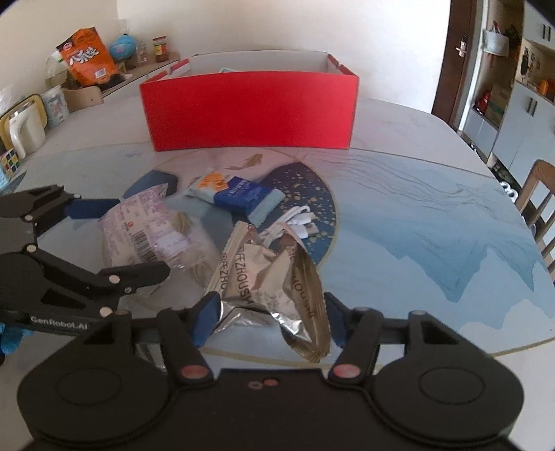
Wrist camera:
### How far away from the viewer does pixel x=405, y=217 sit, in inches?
It's roughly 9.7 inches from the lens.

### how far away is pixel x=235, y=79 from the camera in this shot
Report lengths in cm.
It's about 26.2 centimeters away.

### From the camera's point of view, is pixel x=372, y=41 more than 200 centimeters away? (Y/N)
N

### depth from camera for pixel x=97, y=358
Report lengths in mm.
I'd say 53 millimeters.

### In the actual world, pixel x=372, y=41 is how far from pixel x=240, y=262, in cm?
Just about 123.5 centimeters.

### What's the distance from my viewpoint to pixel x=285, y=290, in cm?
It's about 12.8 centimeters away.

